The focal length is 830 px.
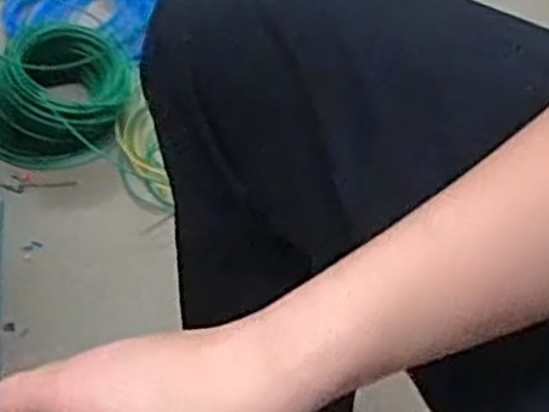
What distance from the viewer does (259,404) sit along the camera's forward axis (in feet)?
1.097

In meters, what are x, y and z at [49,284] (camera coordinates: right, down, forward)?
(-0.278, 0.097, 0.993)

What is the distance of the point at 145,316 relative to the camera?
0.966m

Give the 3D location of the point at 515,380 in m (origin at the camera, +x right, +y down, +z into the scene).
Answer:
(0.127, 0.094, 0.469)

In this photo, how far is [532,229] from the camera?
1.149 ft

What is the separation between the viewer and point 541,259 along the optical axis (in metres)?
0.352

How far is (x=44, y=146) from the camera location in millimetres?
1116

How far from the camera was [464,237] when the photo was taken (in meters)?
0.348

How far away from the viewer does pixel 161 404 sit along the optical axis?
1.116ft

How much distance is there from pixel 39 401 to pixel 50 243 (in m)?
0.707

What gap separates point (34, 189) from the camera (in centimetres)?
110.3

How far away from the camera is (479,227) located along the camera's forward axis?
13.73 inches

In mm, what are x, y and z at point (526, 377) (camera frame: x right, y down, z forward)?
(133, 92, 469)

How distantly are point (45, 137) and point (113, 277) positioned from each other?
0.244m
